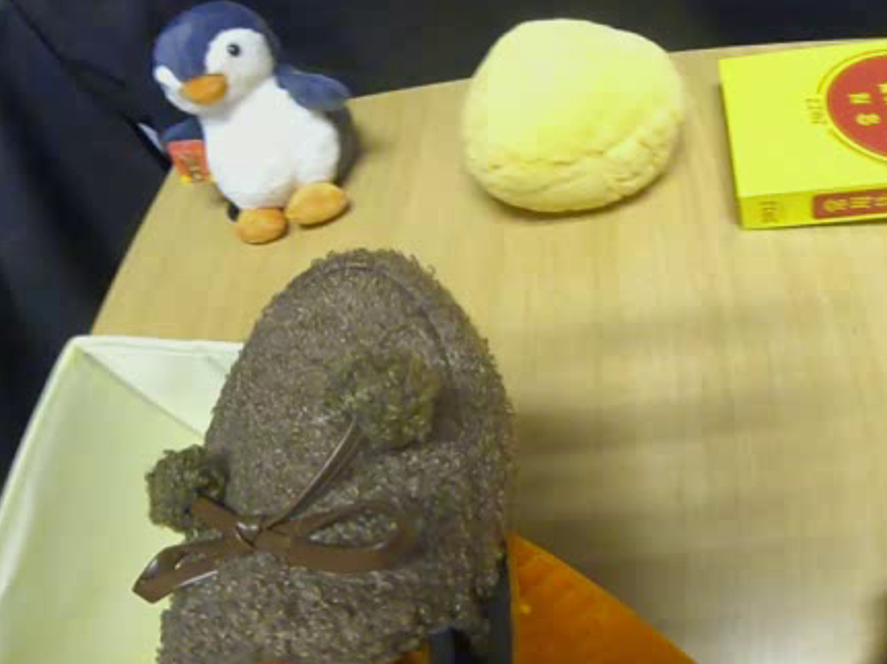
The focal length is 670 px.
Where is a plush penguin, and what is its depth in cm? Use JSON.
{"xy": [276, 130], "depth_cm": 51.7}
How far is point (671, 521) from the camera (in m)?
0.342
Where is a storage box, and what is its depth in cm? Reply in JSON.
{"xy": [56, 623], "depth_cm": 25.7}
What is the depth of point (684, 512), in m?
0.342
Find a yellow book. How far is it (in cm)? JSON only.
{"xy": [879, 124], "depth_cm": 41.0}
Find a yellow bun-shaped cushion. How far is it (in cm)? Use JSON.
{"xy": [579, 89], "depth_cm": 42.7}
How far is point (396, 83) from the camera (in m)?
0.773
